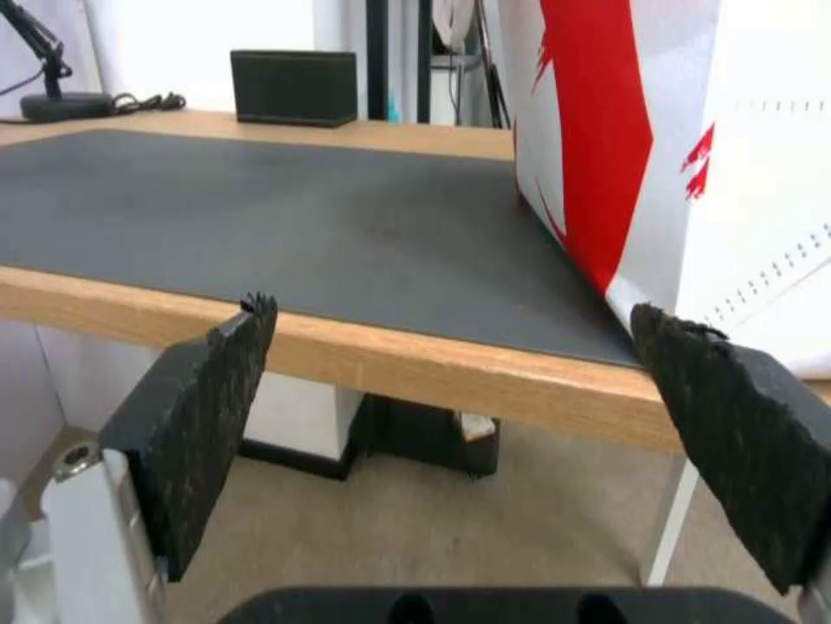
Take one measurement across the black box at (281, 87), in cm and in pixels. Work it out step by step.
Physical span: about 22.3 cm
Edge pixels: (234, 87), (356, 89)
Span in pixels = sqrt((356 - 234)^2 + (89 - 87)^2) = 122 px
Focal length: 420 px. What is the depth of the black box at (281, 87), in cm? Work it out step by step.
Depth = focal length * physical span / span in pixels = 420 * 22.3 / 122 = 76.8 cm
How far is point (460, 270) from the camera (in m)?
0.29
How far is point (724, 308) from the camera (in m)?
0.19
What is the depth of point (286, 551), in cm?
110.3
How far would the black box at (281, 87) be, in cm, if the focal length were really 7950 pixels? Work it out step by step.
Depth = focal length * physical span / span in pixels = 7950 * 22.3 / 122 = 1453.2 cm
